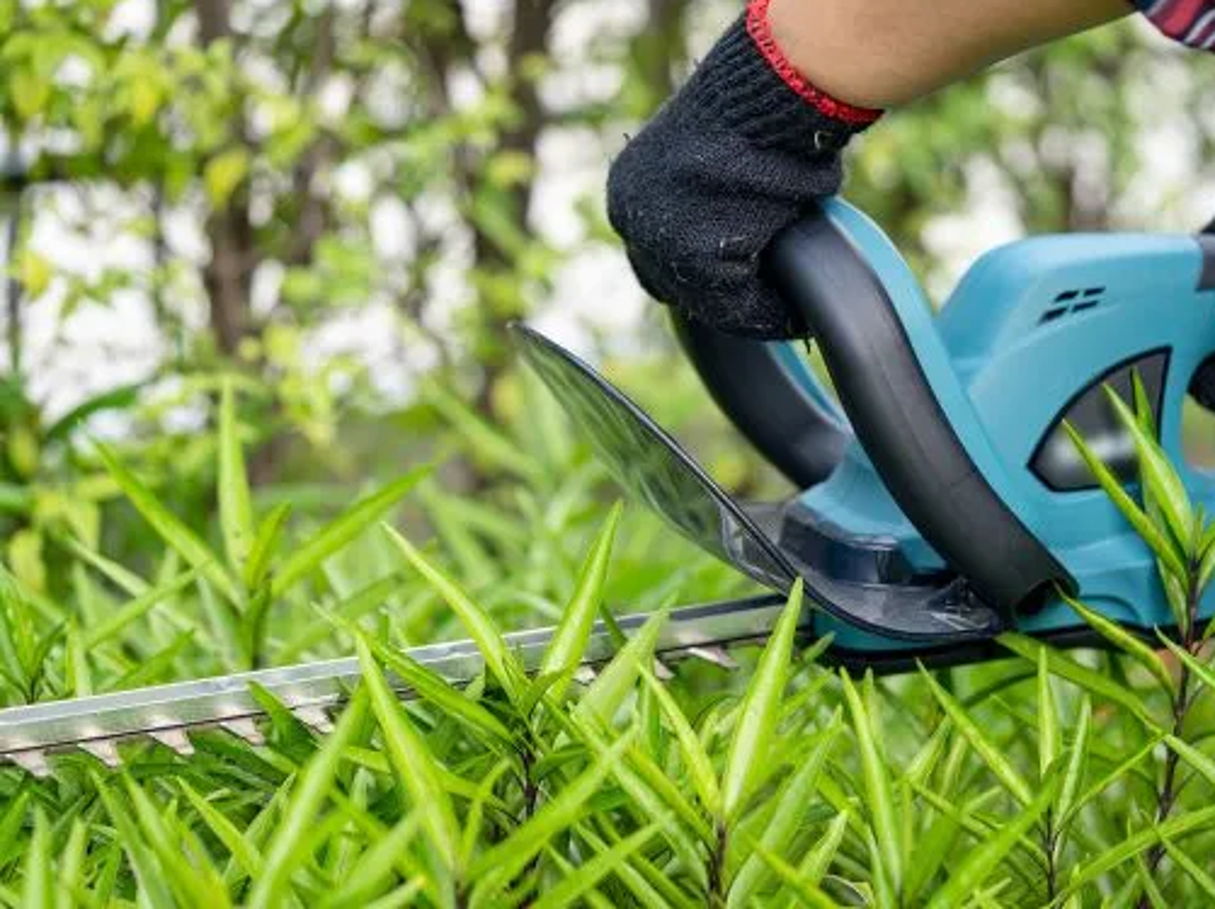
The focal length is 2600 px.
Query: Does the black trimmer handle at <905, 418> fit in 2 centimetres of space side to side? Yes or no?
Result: no
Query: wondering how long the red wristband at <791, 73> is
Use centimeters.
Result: 6.5 centimetres
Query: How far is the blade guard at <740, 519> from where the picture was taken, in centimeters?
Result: 111.1 centimetres
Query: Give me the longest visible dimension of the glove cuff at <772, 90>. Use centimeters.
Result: 6.8 centimetres
